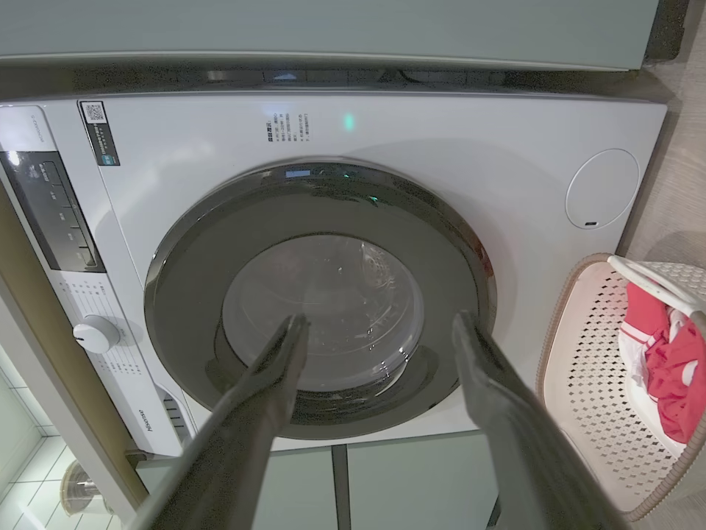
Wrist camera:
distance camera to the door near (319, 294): 546 mm
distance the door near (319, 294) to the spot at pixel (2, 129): 411 mm
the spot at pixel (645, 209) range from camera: 510 mm
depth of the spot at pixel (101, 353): 525 mm
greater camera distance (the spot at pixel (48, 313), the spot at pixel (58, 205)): The spot at pixel (48, 313)
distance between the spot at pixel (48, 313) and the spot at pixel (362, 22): 559 mm
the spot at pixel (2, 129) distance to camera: 394 mm
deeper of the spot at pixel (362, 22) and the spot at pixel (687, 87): The spot at pixel (687, 87)
